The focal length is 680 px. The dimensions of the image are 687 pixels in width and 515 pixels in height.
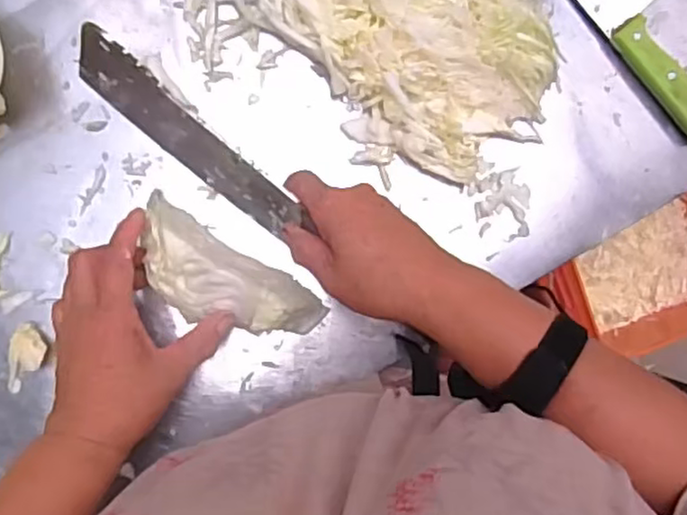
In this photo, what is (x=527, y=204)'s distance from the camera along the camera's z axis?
1.723 ft

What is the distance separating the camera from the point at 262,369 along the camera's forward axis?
0.52m

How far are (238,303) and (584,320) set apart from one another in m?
0.66

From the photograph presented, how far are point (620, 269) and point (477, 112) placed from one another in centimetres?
70.7

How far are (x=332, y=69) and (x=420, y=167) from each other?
0.10m

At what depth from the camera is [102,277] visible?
1.489 ft

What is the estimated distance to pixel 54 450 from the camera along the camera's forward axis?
1.338 feet

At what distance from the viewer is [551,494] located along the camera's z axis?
0.25 m

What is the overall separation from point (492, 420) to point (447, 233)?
24.7cm

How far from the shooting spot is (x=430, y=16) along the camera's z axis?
47.6 cm

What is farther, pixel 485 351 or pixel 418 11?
pixel 418 11

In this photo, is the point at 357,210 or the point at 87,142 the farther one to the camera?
the point at 87,142

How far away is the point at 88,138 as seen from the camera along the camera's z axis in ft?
1.69

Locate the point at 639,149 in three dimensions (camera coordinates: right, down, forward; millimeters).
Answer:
(242, -88, 533)

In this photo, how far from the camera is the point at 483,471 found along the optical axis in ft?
0.83

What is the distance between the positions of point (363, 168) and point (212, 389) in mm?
201

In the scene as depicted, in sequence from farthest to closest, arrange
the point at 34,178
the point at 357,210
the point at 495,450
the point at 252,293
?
the point at 34,178 → the point at 252,293 → the point at 357,210 → the point at 495,450

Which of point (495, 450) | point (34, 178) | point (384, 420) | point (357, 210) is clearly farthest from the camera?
point (34, 178)

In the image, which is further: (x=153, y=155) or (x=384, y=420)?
(x=153, y=155)

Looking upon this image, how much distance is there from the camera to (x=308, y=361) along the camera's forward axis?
1.697ft

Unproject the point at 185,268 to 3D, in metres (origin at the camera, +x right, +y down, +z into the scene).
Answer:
(-0.103, 0.007, 0.463)

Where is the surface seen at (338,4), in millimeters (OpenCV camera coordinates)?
(-2, -184, 491)

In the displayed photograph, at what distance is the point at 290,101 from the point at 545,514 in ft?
1.22
